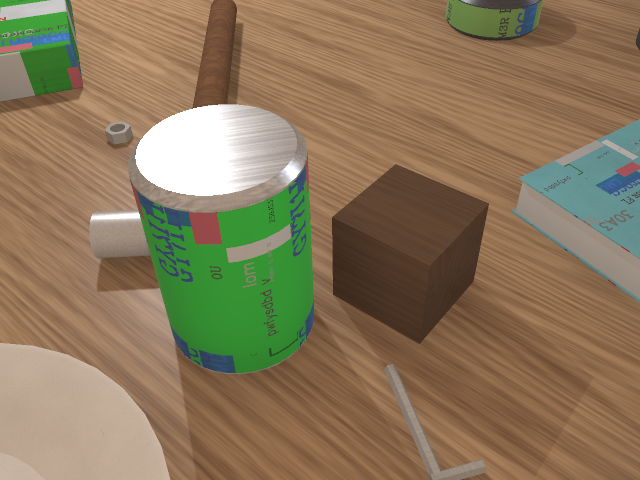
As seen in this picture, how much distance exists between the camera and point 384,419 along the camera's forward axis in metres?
0.292

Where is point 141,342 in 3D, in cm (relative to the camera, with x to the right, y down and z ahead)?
(-9.1, 5.3, 32.8)

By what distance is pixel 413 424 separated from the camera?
0.284m

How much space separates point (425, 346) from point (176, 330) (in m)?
0.123

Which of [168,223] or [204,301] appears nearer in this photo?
[168,223]

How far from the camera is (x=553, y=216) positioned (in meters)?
0.371

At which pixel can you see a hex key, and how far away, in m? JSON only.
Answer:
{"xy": [422, 437], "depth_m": 0.279}

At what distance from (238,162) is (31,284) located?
177mm

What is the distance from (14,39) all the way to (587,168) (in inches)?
17.25

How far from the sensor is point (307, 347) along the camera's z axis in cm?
32.3

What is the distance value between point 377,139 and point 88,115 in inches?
8.81

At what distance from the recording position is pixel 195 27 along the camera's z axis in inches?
23.96

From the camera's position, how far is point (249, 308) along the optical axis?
278 millimetres

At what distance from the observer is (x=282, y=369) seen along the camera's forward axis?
1.029ft

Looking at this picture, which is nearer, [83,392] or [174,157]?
[174,157]

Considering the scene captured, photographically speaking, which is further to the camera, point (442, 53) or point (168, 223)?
point (442, 53)

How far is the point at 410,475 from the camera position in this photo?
272 millimetres

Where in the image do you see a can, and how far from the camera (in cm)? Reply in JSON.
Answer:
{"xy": [229, 233], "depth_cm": 24.7}

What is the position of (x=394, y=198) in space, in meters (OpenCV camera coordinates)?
(0.037, -0.021, 0.322)
